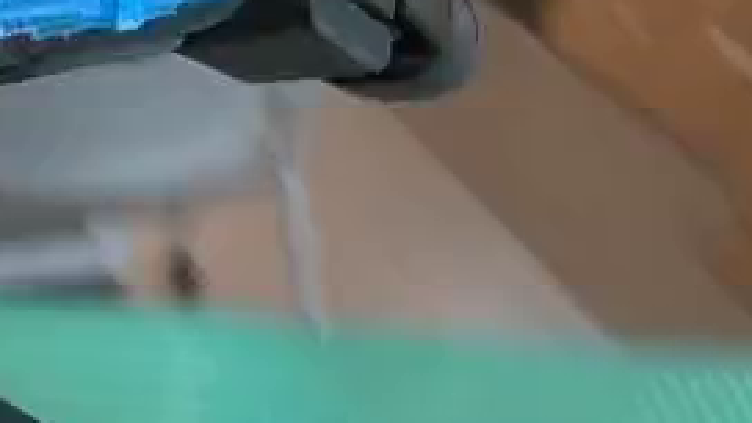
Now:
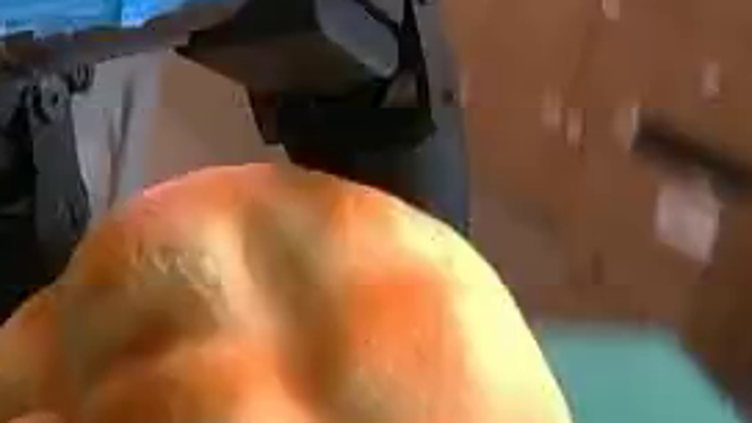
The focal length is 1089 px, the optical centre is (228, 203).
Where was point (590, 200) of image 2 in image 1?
out of view
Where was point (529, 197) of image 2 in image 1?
[699, 140]
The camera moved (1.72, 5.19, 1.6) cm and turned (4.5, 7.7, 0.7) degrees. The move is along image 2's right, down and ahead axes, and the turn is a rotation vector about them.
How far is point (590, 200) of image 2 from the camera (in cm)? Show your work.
Same point in image 1: out of view, so can't triangulate
Depth ≈ 195.5 cm
